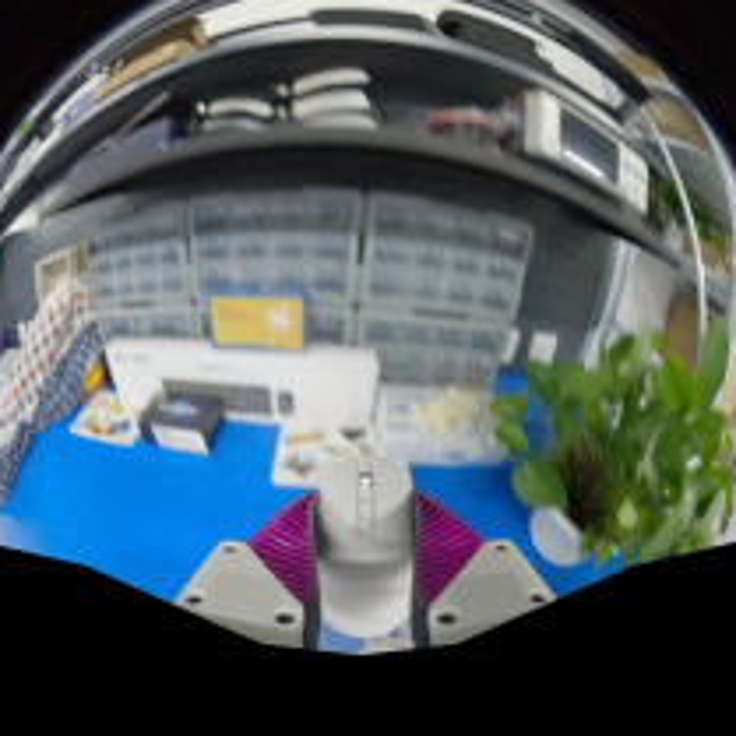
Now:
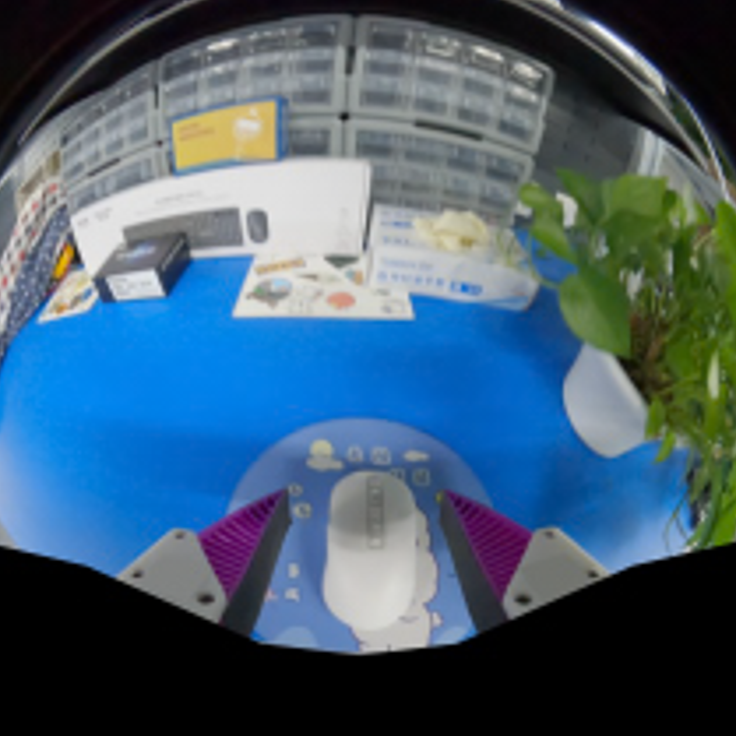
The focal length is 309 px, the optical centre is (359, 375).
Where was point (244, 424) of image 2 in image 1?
hidden
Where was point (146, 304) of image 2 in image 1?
[189, 455]
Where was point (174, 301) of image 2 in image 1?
[215, 457]
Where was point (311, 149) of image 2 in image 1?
[328, 335]
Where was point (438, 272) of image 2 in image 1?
[431, 446]
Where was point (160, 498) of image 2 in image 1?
hidden
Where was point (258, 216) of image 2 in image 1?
[286, 396]
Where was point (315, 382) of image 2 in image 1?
hidden
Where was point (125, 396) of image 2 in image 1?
[184, 536]
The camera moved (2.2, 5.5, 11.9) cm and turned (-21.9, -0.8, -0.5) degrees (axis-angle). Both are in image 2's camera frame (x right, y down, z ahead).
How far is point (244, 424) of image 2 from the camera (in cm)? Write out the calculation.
In image 1: hidden, so can't triangulate
Depth ~ 25.6 cm
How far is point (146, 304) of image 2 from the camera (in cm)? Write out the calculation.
In image 1: (189, 455)
Lens distortion: too large to triangulate
Depth ~ 33.9 cm
